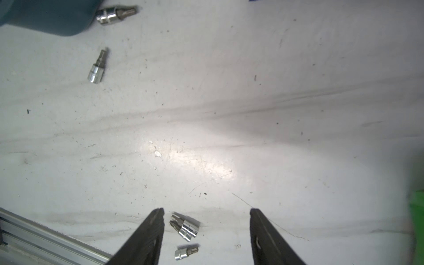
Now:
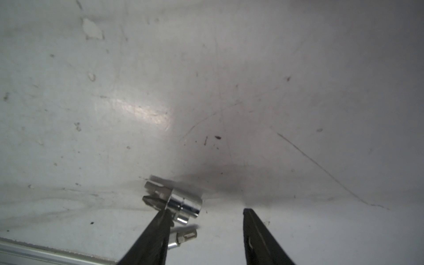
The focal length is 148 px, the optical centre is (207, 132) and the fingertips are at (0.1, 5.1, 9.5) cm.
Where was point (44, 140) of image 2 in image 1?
[130, 191]
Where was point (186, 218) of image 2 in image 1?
[190, 237]
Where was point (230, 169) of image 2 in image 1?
[213, 210]
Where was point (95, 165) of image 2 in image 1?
[149, 204]
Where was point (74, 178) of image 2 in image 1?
[138, 210]
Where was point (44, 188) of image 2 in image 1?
[122, 215]
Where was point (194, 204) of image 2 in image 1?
[194, 228]
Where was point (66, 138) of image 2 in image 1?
[139, 191]
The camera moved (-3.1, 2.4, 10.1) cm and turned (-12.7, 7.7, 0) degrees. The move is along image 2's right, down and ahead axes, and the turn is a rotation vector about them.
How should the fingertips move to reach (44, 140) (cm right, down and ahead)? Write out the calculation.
Same point in image 1: (130, 191)
Lens distortion: small
Corrected for the turn = (130, 191) rotated by (12.7, -7.7, 0) degrees = (109, 159)
Shift in x = 109 - 44 = 65 px
Pixels from centre = 109 - 207 = -98 px
Depth = (focal length * move right - pixels from centre * move ahead) / shift = (148 * (-3.1) - (-98) * 10.1) / 65 = (-458.8 - (-989.8)) / 65 = 531 / 65 = 8.2 cm
Right of the camera = (x - centre x) * depth / focal length = (44 - 207) * 8.2 / 148 = -9.0 cm
Down from the camera = (y - centre y) * depth / focal length = (140 - 132) * 8.2 / 148 = 0.4 cm
Offset = (right, down, depth) - fingertips = (-9.0, 0.4, 8.2) - (0.1, 5.1, 9.5) = (-9.1, -4.7, -1.3) cm
Is that point where the fingertips would close? no
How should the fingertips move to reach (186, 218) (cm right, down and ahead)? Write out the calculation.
Same point in image 1: (190, 237)
Lens distortion: small, but non-square pixels can throw off triangulation
Depth ≈ 9.9 cm
Right of the camera ≈ -1.4 cm
Down from the camera ≈ 5.4 cm
Offset = (right, down, depth) - fingertips = (-1.4, 5.4, 9.9) - (0.1, 5.1, 9.5) = (-1.5, 0.3, 0.4) cm
Is that point where the fingertips would close? yes
